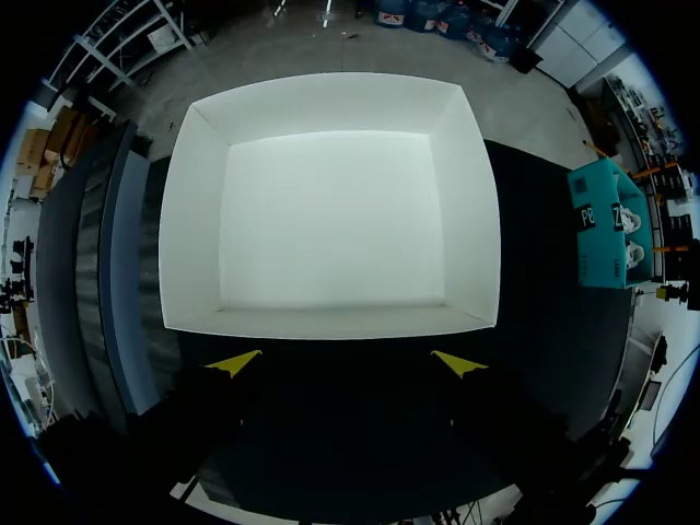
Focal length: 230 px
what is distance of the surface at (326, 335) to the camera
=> Approximately 21.6 centimetres
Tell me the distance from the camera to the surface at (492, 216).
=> Approximately 21.1 centimetres
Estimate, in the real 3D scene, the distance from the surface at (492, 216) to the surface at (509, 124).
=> Approximately 148.1 centimetres
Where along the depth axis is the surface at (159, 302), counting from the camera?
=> Approximately 34.7 centimetres
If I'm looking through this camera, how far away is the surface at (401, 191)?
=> Approximately 34.6 centimetres
